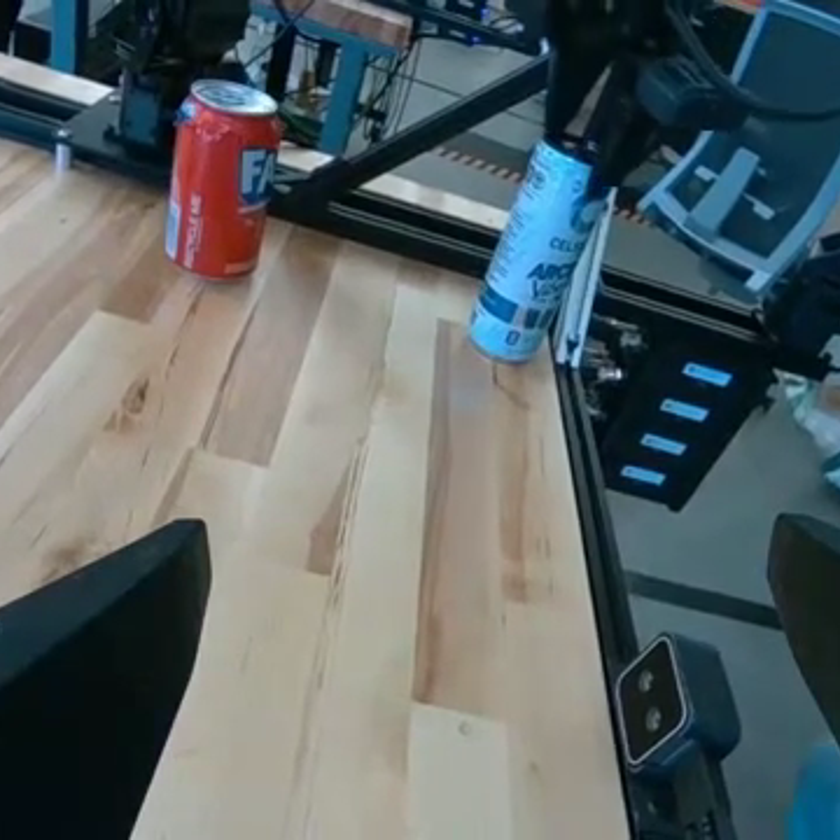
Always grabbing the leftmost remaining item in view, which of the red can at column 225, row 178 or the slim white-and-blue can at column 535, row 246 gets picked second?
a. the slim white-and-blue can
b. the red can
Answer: a. the slim white-and-blue can
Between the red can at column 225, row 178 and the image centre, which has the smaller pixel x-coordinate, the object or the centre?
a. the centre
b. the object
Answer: b. the object
